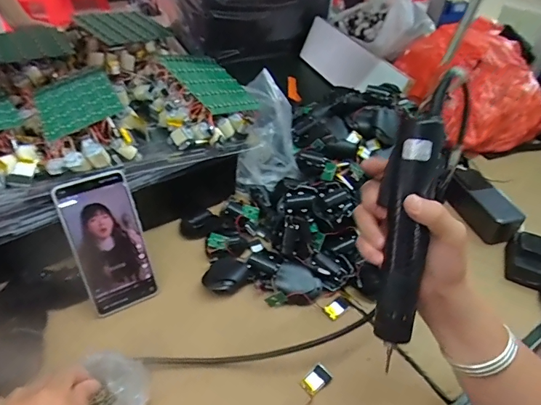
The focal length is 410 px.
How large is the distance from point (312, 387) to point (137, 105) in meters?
0.43

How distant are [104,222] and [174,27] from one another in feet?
2.87

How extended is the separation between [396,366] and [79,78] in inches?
20.84

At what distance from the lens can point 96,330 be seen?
487 millimetres

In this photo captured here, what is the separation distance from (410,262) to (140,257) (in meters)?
0.32

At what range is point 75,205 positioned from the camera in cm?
45.6

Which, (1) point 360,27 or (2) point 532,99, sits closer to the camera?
(2) point 532,99

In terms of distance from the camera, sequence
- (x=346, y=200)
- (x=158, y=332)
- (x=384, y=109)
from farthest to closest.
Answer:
(x=384, y=109)
(x=346, y=200)
(x=158, y=332)

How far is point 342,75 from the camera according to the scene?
102.8 cm

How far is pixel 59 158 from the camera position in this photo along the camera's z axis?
44.7cm

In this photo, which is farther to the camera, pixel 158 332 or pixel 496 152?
pixel 496 152

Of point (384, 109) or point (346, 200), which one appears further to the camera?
point (384, 109)

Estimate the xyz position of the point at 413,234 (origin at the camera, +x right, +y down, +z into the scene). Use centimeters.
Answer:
(11.9, 2.7, 34.1)

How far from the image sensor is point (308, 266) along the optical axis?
21.54 inches

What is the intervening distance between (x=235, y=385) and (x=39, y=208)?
291 millimetres

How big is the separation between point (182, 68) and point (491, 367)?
19.95 inches

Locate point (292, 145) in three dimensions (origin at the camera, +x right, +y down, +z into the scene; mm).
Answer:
(40, -102, 731)

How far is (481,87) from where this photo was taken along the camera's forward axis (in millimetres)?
789

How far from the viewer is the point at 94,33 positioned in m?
0.62

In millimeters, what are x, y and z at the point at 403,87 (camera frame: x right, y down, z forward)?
(302, -261, 925)

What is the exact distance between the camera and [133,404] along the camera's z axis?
388 mm

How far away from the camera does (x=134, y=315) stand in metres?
0.51

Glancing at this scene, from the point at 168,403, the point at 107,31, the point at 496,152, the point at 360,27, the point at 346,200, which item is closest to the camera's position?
the point at 168,403
